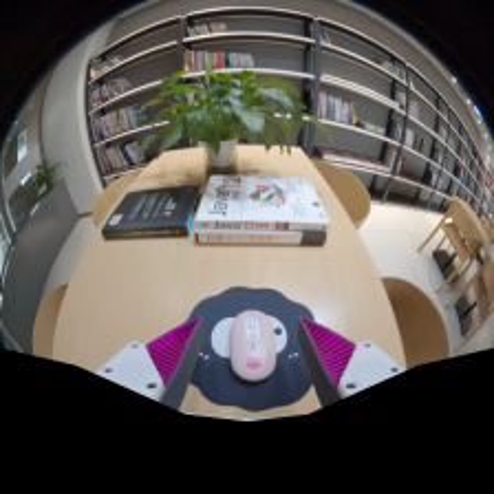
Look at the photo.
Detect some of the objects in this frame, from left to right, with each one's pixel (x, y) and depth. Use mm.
1. wooden chair: [106, 201], 633 mm
2. white book: [133, 151], 1579 mm
3. black book: [168, 210], 421 mm
4. white book: [206, 237], 378 mm
5. black mouse pad: [212, 378], 214 mm
6. pink computer mouse: [252, 349], 212 mm
7. white book: [261, 203], 400 mm
8. wooden chair: [353, 197], 653 mm

